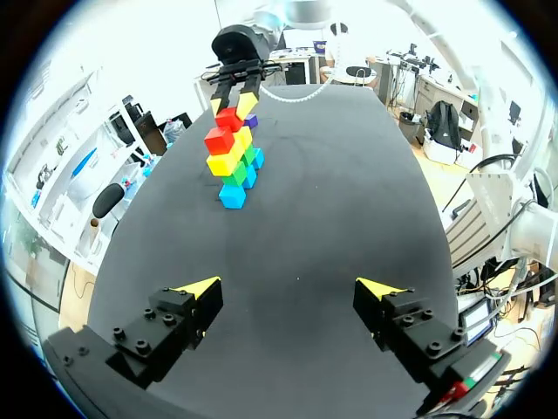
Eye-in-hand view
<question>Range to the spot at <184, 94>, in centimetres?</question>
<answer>205.1 cm</answer>
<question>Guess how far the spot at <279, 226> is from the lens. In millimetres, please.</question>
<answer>265 mm</answer>
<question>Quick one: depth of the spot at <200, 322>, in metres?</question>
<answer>0.071 m</answer>
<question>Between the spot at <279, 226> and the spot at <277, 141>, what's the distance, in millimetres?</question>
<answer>223 mm</answer>
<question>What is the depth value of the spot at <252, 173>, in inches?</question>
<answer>12.3 in</answer>
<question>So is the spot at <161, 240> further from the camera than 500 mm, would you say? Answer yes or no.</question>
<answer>no</answer>
